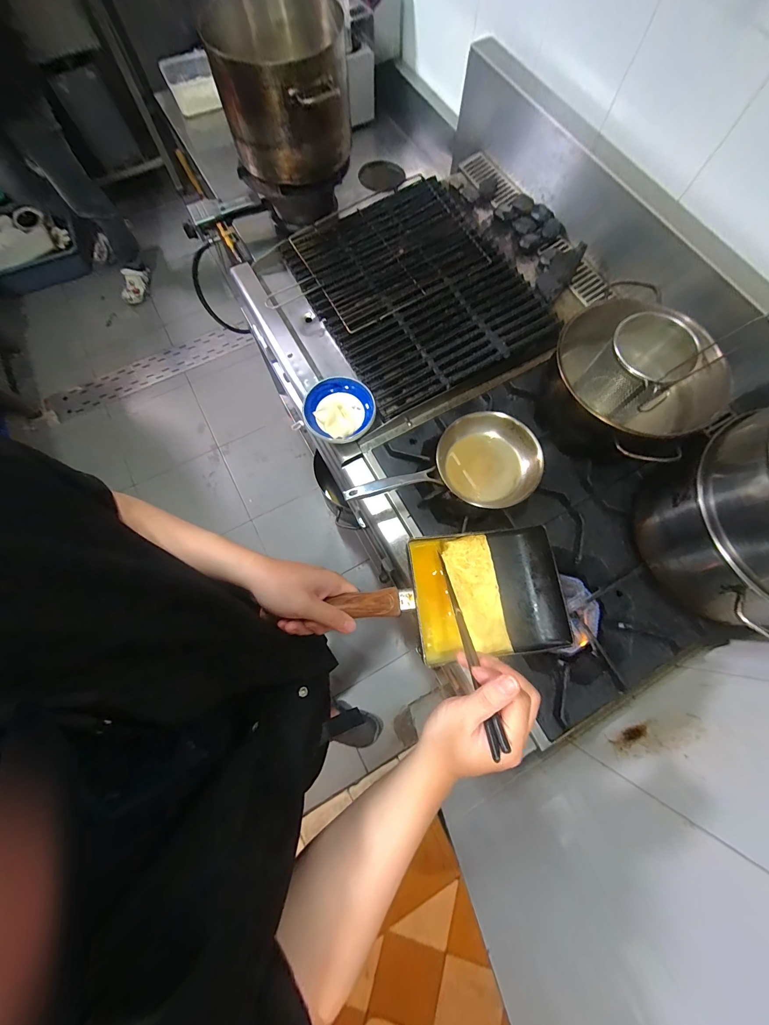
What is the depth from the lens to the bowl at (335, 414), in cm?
73.1
